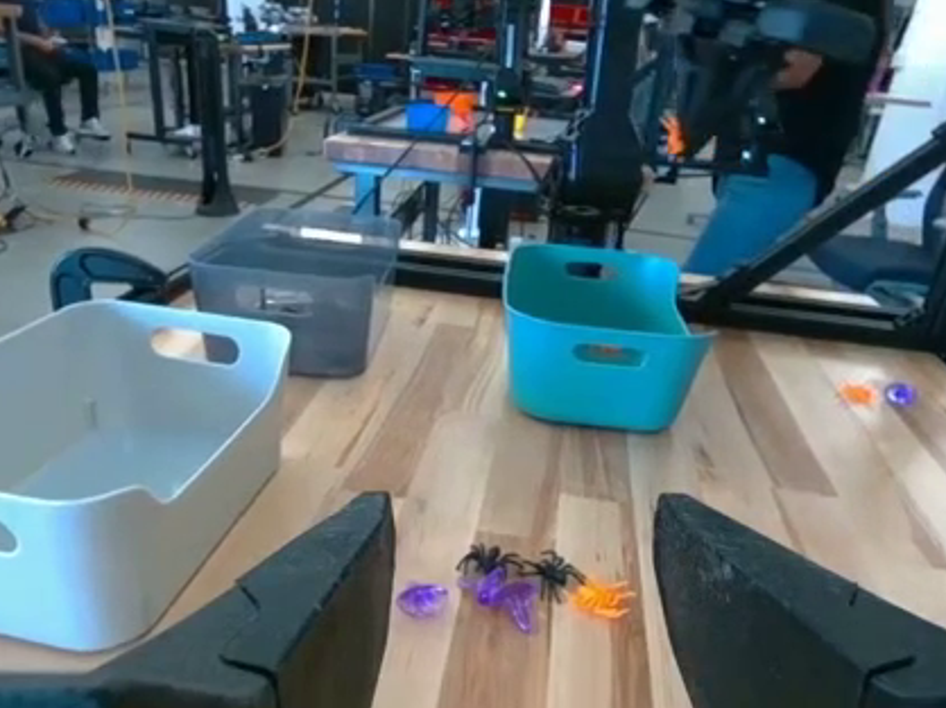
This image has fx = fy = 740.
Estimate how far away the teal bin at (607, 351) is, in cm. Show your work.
Actual size ≈ 12.7 cm
Opposite edges: (511, 329), (707, 349)
Size in the image = √((707 - 511)² + (349 - 329)²) = 197 px
Depth = focal length · actual size / size in the image = 740 · 12.7 / 197 = 47.7 cm
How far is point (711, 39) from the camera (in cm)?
45.2
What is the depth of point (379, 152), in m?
1.719
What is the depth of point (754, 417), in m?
0.558
